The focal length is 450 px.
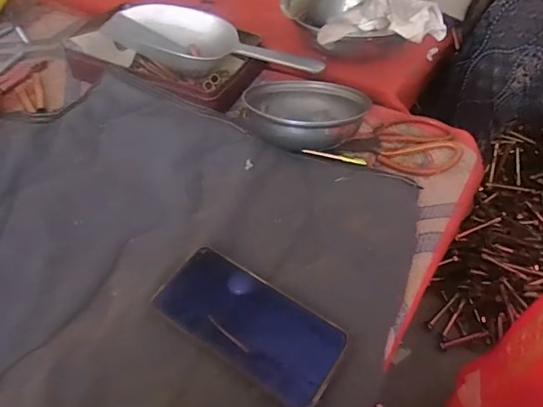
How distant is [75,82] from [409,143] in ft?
1.573

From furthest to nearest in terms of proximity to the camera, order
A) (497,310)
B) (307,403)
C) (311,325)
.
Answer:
(497,310)
(311,325)
(307,403)

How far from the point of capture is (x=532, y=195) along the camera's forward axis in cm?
97.1

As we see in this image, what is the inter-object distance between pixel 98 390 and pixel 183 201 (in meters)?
0.203

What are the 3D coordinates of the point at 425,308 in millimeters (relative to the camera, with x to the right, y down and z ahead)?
(315, 216, 914)

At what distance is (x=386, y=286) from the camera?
1.388 feet

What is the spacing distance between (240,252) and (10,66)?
505 millimetres

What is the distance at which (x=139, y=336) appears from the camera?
1.277 ft

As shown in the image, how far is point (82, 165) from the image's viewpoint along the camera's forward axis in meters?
0.531

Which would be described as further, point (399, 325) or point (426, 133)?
point (426, 133)

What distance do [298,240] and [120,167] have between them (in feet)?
0.772

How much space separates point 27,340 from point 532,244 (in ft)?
2.970

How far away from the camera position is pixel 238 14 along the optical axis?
0.726 meters

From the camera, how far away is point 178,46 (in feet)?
2.152

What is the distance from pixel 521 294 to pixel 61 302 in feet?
2.579

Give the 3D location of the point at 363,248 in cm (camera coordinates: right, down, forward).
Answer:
(8.9, 4.3, 43.2)

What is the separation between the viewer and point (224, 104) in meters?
0.610

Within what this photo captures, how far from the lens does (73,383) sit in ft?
1.198

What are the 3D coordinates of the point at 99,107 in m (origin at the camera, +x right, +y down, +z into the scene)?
(-0.221, -0.124, 0.588)

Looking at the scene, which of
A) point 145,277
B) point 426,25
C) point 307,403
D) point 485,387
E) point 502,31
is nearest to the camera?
point 307,403

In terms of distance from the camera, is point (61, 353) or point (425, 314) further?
point (425, 314)

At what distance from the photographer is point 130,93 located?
1.958 feet

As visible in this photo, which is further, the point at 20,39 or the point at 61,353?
the point at 20,39
